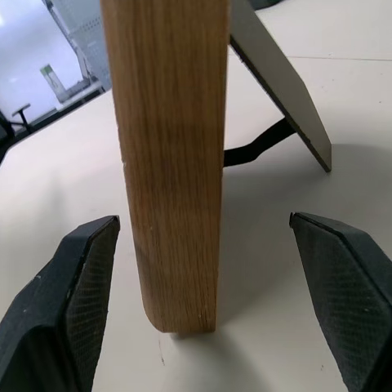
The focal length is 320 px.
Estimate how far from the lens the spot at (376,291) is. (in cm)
6.4 cm.

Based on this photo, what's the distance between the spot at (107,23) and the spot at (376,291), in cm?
8.5 cm.

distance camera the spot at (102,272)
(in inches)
3.1 in.

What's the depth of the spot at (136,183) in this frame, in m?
0.089 m.

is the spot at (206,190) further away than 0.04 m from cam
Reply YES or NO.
YES.

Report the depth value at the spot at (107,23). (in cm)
7.9 cm.

